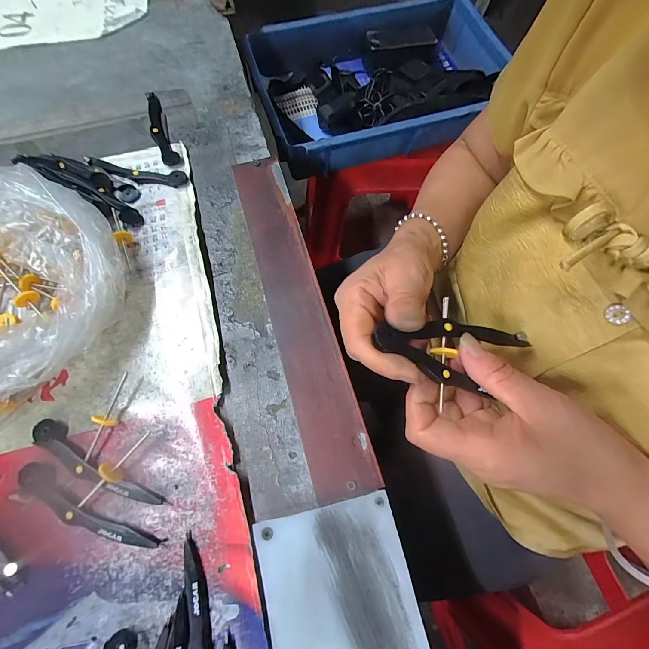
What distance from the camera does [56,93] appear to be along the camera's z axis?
14.30 inches

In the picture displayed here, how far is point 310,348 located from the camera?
266 mm

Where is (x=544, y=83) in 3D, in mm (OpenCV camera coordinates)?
(149, -164, 215)

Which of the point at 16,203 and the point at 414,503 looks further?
the point at 414,503

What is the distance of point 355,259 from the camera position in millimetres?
449

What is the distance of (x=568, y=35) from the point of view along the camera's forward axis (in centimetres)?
19.3

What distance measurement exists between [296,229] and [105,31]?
38.1 centimetres

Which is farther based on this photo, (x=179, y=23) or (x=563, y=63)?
(x=179, y=23)

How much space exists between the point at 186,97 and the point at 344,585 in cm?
48.8

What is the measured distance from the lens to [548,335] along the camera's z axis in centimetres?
22.4

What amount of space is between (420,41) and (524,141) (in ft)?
1.88

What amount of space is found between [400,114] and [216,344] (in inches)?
18.20

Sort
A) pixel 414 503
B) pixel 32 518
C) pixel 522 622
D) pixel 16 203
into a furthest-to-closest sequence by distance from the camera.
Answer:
1. pixel 522 622
2. pixel 414 503
3. pixel 16 203
4. pixel 32 518

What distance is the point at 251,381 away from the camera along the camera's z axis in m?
0.26

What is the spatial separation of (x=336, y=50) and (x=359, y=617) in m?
0.81

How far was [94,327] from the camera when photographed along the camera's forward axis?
240 millimetres

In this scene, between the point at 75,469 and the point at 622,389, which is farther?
the point at 75,469

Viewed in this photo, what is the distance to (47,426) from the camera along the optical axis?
23.9 cm

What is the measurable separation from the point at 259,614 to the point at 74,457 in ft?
0.55

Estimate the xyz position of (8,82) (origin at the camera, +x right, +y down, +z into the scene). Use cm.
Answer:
(-36.9, -28.2, 37.0)

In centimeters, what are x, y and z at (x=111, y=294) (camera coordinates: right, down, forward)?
(-16.7, -2.3, 24.9)

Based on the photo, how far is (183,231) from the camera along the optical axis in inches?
11.75

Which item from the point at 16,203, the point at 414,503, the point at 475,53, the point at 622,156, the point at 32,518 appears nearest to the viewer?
the point at 622,156
